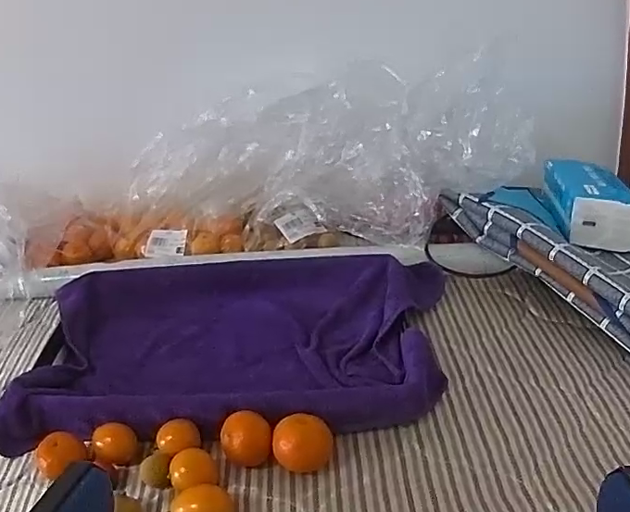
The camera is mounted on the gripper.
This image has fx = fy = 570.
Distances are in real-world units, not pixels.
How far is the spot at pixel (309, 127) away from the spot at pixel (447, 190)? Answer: Roughly 0.182 m in a straight line.
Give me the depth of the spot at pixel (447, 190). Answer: Maybe 0.600 m.
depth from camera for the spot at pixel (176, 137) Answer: 0.684 m.
